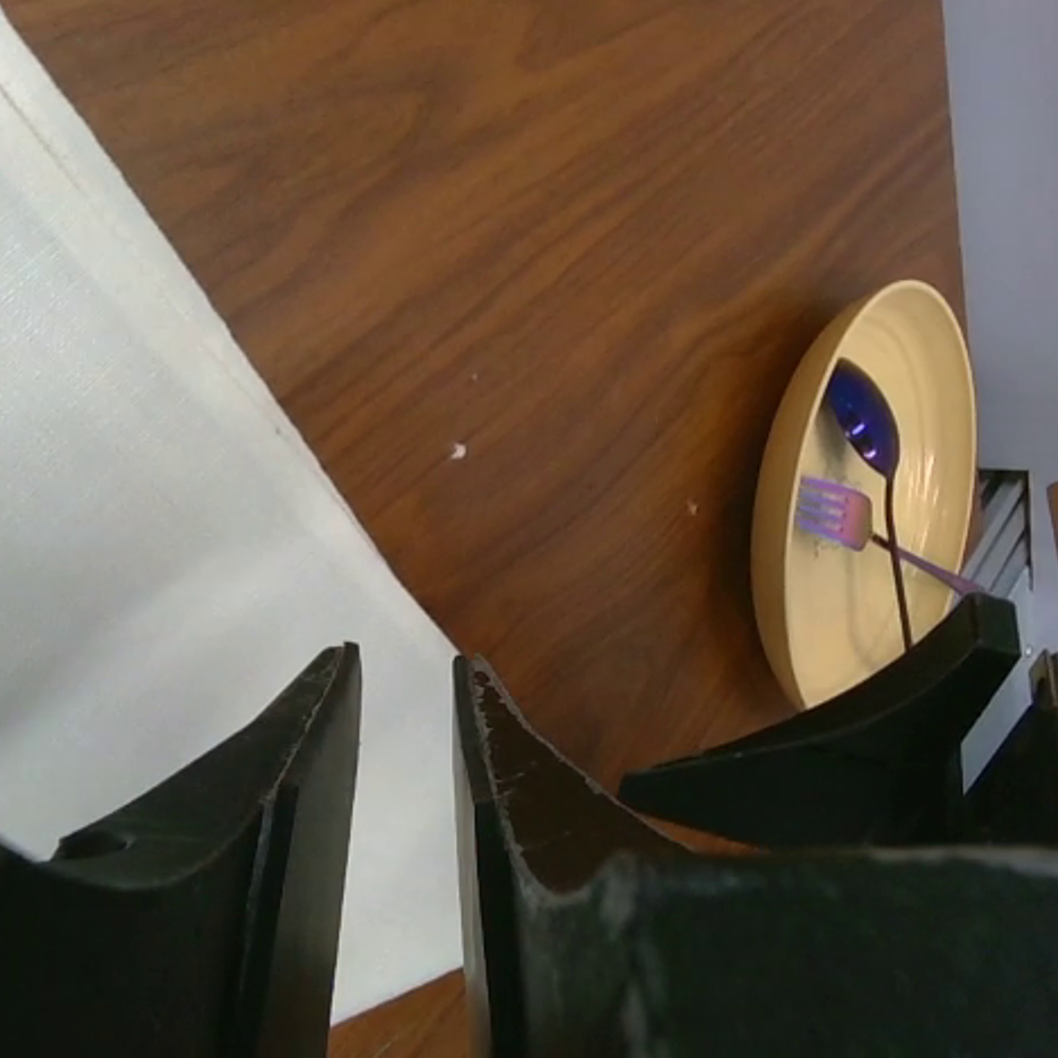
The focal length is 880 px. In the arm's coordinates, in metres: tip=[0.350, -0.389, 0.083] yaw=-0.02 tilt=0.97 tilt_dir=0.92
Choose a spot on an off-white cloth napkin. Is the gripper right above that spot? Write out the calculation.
Off-white cloth napkin: at (35, 543)
Spot straight below the gripper: (220, 605)
Offset right in the image ≈ -0.039 m
Offset up in the image ≈ 0.017 m
Image right, in the arm's axes = (cos(yaw), sin(yaw)) = (cos(-0.02), sin(-0.02)) = (1.000, -0.020)
Image up, in the arm's axes = (-sin(yaw), cos(yaw)) = (0.020, 1.000)
Move = offset right × image right + offset up × image up = -0.039 × (1.000, -0.020) + 0.017 × (0.020, 1.000) = (-0.039, 0.018) m
New position = tip + move = (0.350, -0.389) + (-0.039, 0.018) = (0.311, -0.371) m
Distance to move = √((-0.039)² + 0.018²) = 0.043 m
Lined up (within 0.02 m)? 0.043 ≥ 0.02, so no
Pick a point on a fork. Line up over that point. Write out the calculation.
Fork: at (833, 509)
Spot straight below the gripper: (220, 605)
Offset right in the image ≈ 0.262 m
Offset up in the image ≈ 0.006 m
Image right, in the arm's axes = (cos(yaw), sin(yaw)) = (cos(-0.02), sin(-0.02)) = (1.000, -0.020)
Image up, in the arm's axes = (-sin(yaw), cos(yaw)) = (0.020, 1.000)
Move = offset right × image right + offset up × image up = 0.262 × (1.000, -0.020) + 0.006 × (0.020, 1.000) = (0.262, 0.001) m
New position = tip + move = (0.350, -0.389) + (0.262, 0.001) = (0.612, -0.388) m
Distance to move = √(0.262² + 0.001²) = 0.262 m
Lined up to begin with (within 0.02 m)? 0.262 ≥ 0.02, so no
